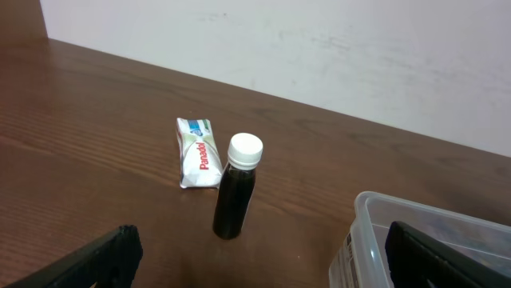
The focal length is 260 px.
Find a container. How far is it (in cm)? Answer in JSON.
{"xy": [477, 237], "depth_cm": 23.5}
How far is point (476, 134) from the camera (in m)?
0.587
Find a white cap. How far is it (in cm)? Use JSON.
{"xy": [245, 146], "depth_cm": 22.3}
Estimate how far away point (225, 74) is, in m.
0.589
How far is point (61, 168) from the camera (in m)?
0.301
